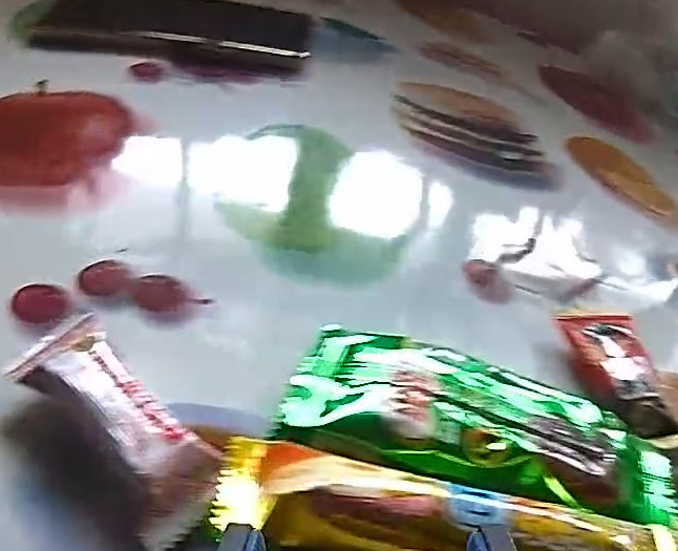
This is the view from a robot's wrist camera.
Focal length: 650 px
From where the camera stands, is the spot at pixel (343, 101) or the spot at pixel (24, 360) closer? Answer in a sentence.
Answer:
That would be the spot at pixel (24, 360).
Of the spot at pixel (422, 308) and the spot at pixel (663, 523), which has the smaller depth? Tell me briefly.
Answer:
The spot at pixel (663, 523).
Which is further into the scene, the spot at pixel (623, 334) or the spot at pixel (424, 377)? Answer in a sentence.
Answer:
The spot at pixel (623, 334) lies farther out.
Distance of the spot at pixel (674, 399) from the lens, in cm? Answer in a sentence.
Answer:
It's about 24.6 centimetres away.
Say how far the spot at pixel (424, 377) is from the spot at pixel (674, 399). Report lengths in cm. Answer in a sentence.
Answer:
I get 12.7 centimetres.
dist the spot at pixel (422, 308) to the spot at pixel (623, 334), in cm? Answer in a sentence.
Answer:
I get 8.6 centimetres.
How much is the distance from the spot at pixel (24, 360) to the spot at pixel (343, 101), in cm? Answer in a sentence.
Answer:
That's roughly 22.8 centimetres.
